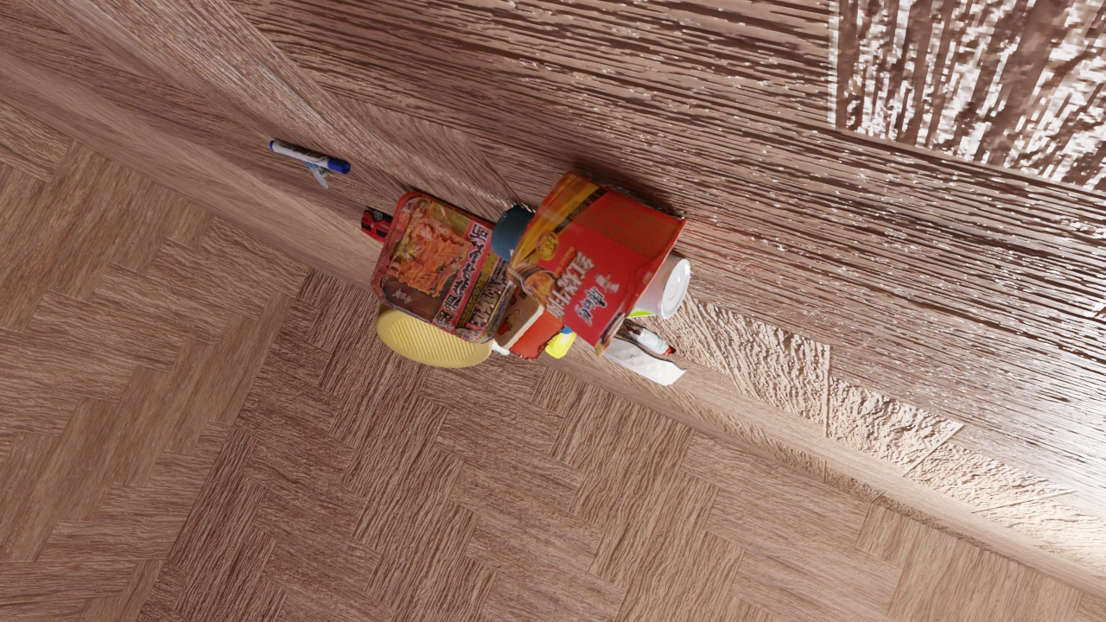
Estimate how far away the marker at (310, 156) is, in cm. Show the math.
Edges: (269, 144), (350, 170)
Physical span across the line of sight ≈ 11.7 cm
Span in the image = √((350 − 269)² + (170 − 144)²) = 85 px
Focal length ≈ 790 px
Distance = focal length × physical span ÷ span in the image = 790 × 11.7 ÷ 85 = 108.7 cm
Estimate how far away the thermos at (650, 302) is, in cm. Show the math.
Edges: (492, 233), (685, 295)
Physical span across the line of sight ≈ 21.5 cm
Span in the image = √((685 − 492)² + (295 − 233)²) = 203 px
Distance = focal length × physical span ÷ span in the image = 790 × 21.5 ÷ 203 = 83.7 cm
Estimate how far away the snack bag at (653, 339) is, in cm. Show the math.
Edges: (623, 324), (675, 353)
Physical span across the line of sight ≈ 9.8 cm
Span in the image = √((675 − 623)² + (353 − 324)²) = 60 px
Distance = focal length × physical span ÷ span in the image = 790 × 9.8 ÷ 60 = 129.0 cm
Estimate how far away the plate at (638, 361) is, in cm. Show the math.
Edges: (608, 345), (677, 379)
Physical span across the line of sight ≈ 13.8 cm
Span in the image = √((677 − 608)² + (379 − 345)²) = 77 px
Distance = focal length × physical span ÷ span in the image = 790 × 13.8 ÷ 77 = 141.6 cm
